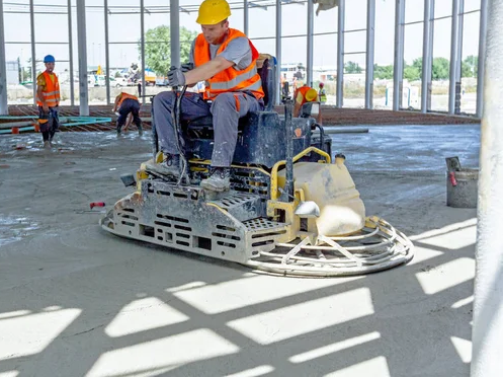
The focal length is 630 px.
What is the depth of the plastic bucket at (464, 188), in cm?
576.6
